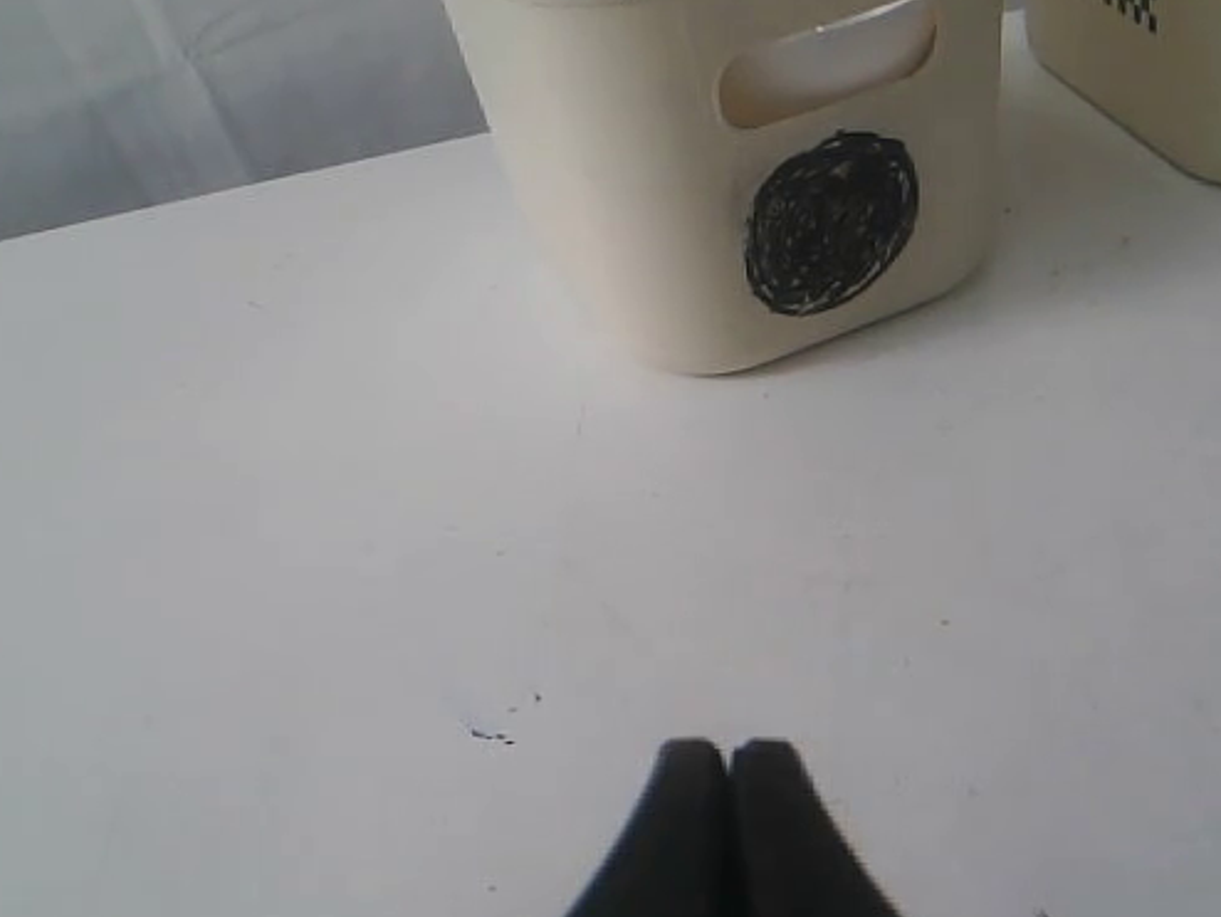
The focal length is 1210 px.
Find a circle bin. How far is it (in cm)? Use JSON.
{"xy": [732, 231], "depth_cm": 41.8}
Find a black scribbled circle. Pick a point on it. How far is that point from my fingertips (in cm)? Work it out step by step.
Where the fingertips would meet: at (726, 828), depth ≈ 12.0 cm
Black scribbled circle: at (831, 218), depth ≈ 43.0 cm
Ahead = object depth - fingertip depth = 43.0 - 12.0 = 31.0 cm
Right of the fingertips ≈ 4.1 cm
Down from the fingertips ≈ -13.3 cm
Straight-line distance = √(ahead² + right² + down²) = √(31.0² + 4.1² + (-13.3)²) = 34.0 cm
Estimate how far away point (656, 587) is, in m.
0.382
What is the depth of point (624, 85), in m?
0.374
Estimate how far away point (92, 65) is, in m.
0.708
